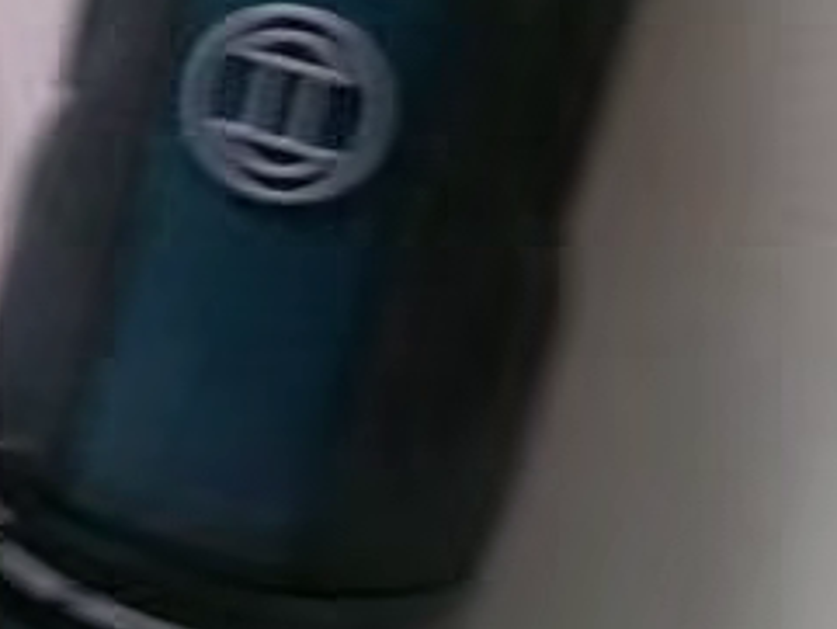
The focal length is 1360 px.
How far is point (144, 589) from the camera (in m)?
0.083
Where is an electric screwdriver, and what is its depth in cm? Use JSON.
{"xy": [342, 53], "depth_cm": 7.6}
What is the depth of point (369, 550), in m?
0.084
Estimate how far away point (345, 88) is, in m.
0.077
